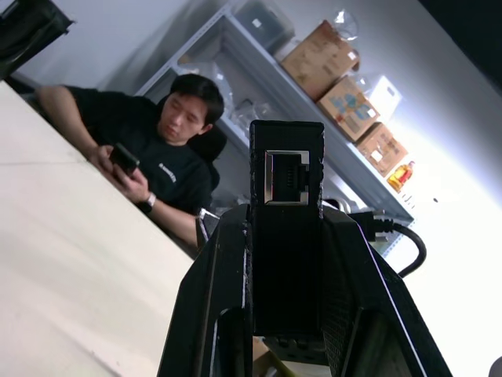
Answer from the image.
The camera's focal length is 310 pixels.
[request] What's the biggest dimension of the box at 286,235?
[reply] 5.9 cm.
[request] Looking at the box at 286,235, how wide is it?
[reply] 1.9 cm.
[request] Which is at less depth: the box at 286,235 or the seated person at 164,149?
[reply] The box.
